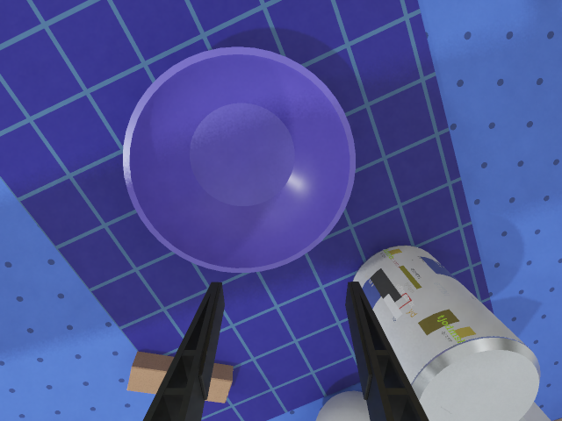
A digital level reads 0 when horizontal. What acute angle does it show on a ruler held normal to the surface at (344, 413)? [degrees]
1
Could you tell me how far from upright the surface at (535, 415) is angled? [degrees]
0
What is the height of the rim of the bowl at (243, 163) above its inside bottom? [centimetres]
4.0
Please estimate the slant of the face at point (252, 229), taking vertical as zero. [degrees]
42
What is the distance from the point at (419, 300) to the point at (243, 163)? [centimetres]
13.9
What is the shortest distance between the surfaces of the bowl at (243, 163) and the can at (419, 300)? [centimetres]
5.8
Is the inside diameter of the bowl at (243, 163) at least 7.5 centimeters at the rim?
yep
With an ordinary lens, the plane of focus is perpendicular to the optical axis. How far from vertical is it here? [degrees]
68
